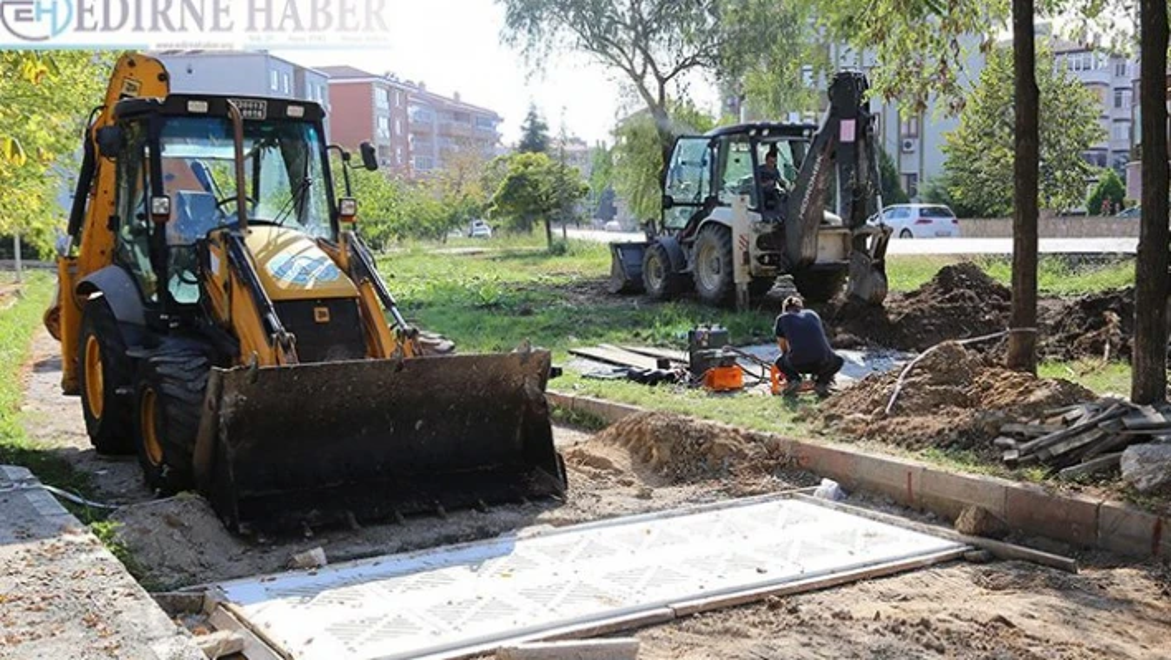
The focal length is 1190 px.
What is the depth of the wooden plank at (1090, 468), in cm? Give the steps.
Opposite edges: (1058, 476), (1122, 454)
Actual size ≈ 41.0 cm
Size in the image = √((1122 − 1058)² + (476 − 454)²) = 68 px
Distance from the camera = focal length × actual size ÷ size in the image = 1190 × 41.0 ÷ 68 = 717.5 cm
